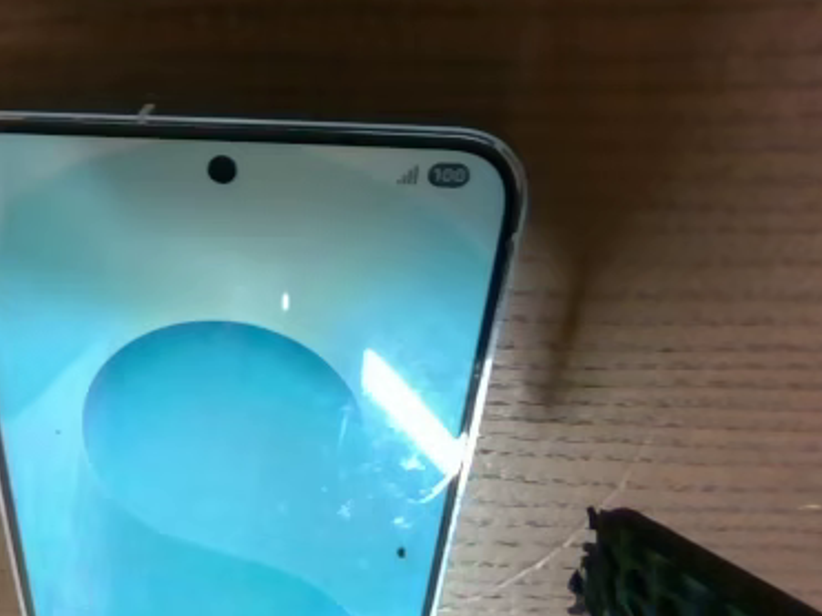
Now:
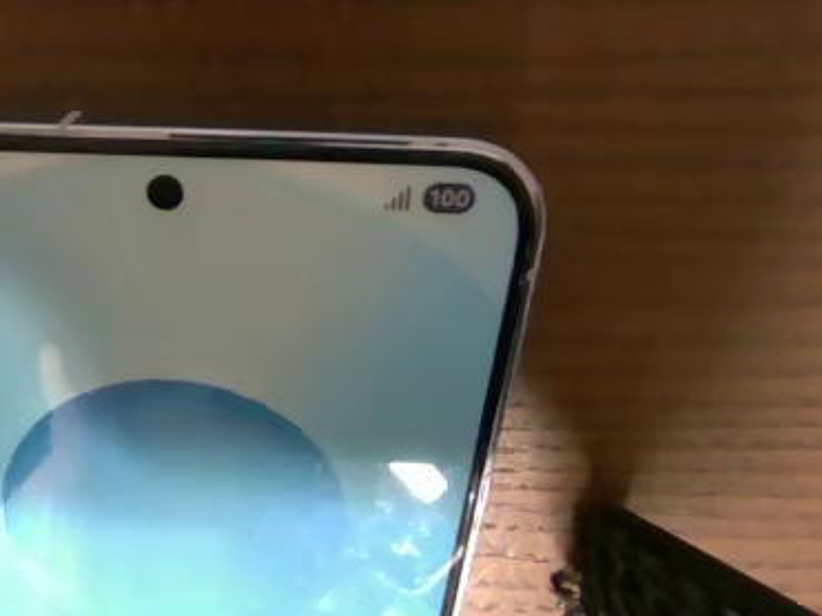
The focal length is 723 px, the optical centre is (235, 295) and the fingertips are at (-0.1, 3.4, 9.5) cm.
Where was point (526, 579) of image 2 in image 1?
[516, 498]
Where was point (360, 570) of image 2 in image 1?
[374, 482]
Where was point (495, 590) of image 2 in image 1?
[490, 507]
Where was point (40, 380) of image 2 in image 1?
[116, 320]
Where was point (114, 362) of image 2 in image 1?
[176, 305]
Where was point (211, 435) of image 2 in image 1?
[253, 367]
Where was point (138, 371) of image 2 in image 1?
[196, 312]
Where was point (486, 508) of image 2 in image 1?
[481, 436]
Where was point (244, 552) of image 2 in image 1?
[274, 464]
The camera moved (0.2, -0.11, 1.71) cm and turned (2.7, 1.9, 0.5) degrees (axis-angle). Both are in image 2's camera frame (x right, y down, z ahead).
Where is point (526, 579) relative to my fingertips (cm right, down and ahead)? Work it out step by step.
Match in image 1: (516, 498)
Lens distortion: small
With the camera's turn undone = (516, 498) rotated by (-2.7, -1.9, -0.5) degrees = (494, 530)
Disparity in y = 530 - 579 = -49 px
Pixels from centre = 530 - 295 = 235 px
Depth = (focal length * move down - pixels from centre * move ahead) / disparity = (723 * (-0.11) - 235 * 1.71) / (-49) = (-79.53 - 401.85) / (-49) = -481.38 / (-49) = 9.8 cm
Right of the camera = (x - centre x) * depth / focal length = (526 - 235) * 9.8 / 723 = 3.9 cm
Down from the camera = (y - centre y) * depth / focal length = (579 - 295) * 9.8 / 723 = 3.8 cm
From the fingertips = (right, down, depth) - fingertips = (3.9, 3.8, 9.8) - (-0.1, 3.4, 9.5) = (4.0, 0.4, 0.3) cm
If I closed now, would that point be between the fingertips? maybe
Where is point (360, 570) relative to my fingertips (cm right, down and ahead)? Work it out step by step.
Match in image 1: (374, 482)
Lens distortion: small
With the camera's turn undone = (374, 482) rotated by (-2.7, -1.9, -0.5) degrees = (353, 516)
Disparity in y = 516 - 570 = -54 px
Pixels from centre = 516 - 295 = 221 px
Depth = (focal length * move down - pixels from centre * move ahead) / disparity = (723 * (-0.11) - 221 * 1.71) / (-54) = (-79.53 - 377.91) / (-54) = -457.44 / (-54) = 8.5 cm
Right of the camera = (x - centre x) * depth / focal length = (360 - 235) * 8.5 / 723 = 1.5 cm
Down from the camera = (y - centre y) * depth / focal length = (570 - 295) * 8.5 / 723 = 3.2 cm
From the fingertips = (right, down, depth) - fingertips = (1.5, 3.2, 8.5) - (-0.1, 3.4, 9.5) = (1.6, -0.2, -1.0) cm
If I closed now, would that point be between the fingertips? yes
